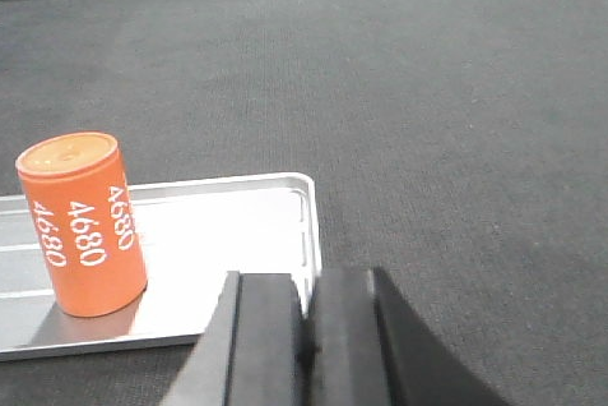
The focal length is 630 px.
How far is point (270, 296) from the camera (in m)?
0.111
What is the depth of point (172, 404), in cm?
8.1
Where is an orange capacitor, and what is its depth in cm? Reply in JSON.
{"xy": [73, 174], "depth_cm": 28.7}
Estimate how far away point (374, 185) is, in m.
0.414
